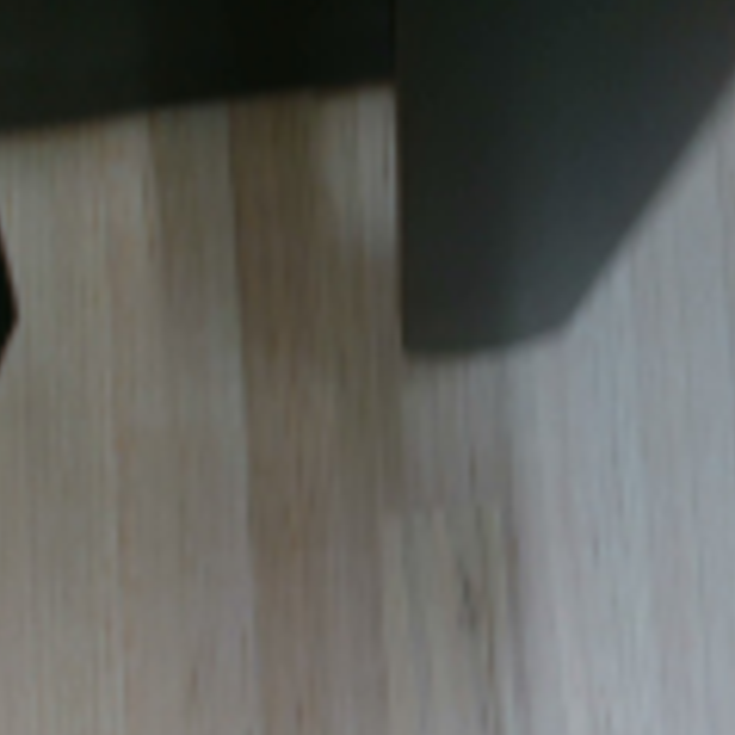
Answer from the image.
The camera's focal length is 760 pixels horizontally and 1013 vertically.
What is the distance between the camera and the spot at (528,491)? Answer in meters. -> About 0.177 metres
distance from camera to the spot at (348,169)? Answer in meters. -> About 0.183 metres
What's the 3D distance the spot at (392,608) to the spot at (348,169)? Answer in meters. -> About 0.079 metres
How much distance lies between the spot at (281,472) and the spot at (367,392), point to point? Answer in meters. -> About 0.025 metres
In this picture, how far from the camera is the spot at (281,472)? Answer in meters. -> About 0.181 metres
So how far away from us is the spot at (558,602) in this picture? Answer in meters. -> About 0.176 metres
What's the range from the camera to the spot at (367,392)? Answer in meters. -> About 0.181 metres
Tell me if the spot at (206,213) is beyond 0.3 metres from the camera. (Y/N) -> N
